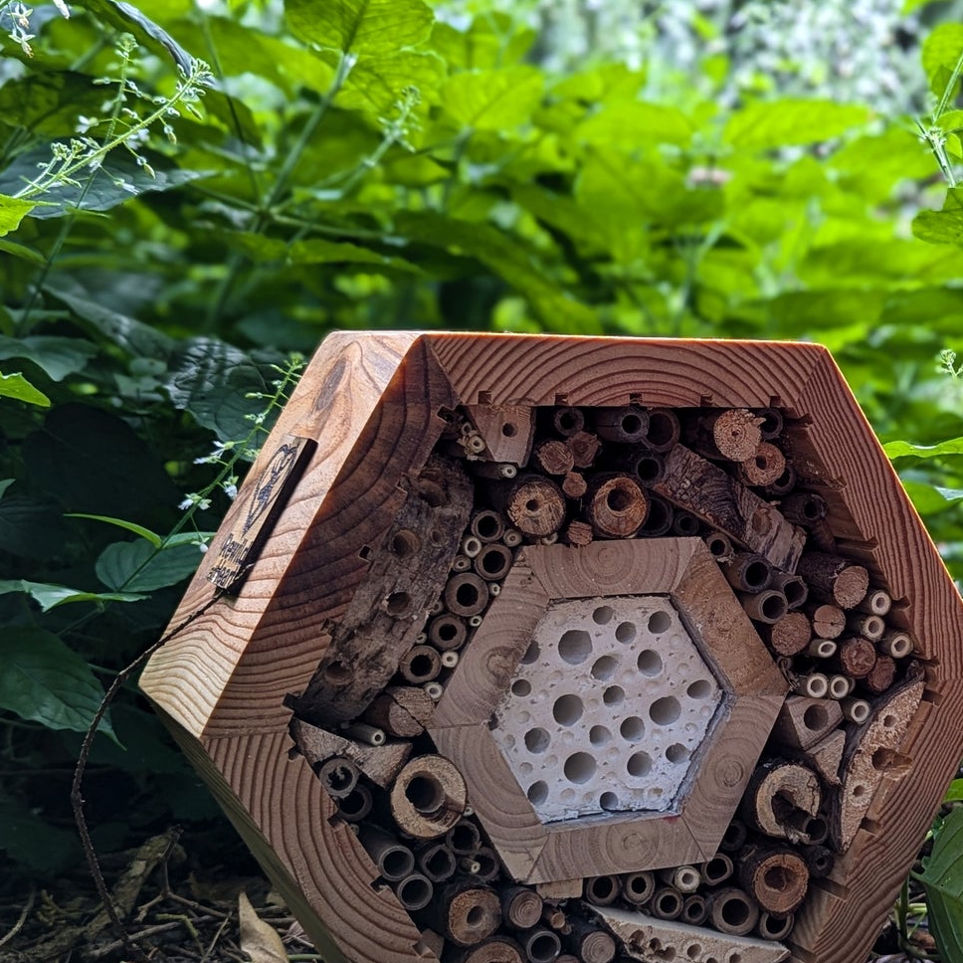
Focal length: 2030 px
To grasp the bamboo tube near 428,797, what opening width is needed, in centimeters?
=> About 3 centimeters.
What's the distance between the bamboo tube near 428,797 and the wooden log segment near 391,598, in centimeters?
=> About 7 centimeters.
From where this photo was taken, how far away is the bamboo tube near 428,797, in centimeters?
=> I'd estimate 68 centimeters.
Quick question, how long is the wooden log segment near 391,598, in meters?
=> It measures roughly 0.10 meters.
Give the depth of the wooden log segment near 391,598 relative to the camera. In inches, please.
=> 26 inches.
